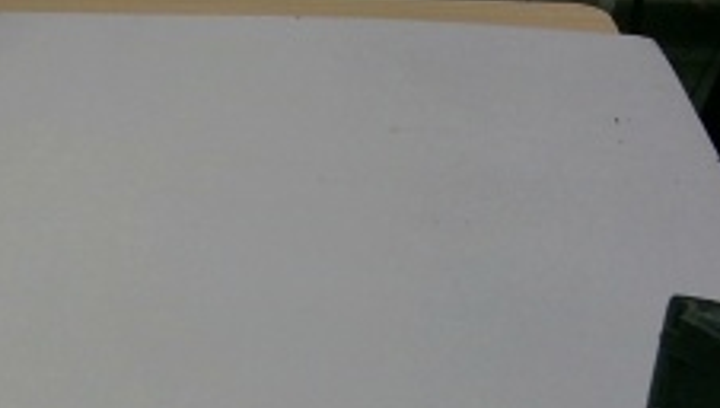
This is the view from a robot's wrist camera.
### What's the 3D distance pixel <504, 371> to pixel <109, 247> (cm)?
14.8 cm.

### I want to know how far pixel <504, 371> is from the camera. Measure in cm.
21.9 cm.

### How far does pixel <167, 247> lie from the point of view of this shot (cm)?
25.6 cm.

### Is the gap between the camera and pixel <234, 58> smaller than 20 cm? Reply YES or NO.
NO.

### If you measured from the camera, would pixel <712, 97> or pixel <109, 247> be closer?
Pixel <109, 247>.

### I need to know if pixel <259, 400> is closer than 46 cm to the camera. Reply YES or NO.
YES.

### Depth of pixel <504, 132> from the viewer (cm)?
33.0 cm.

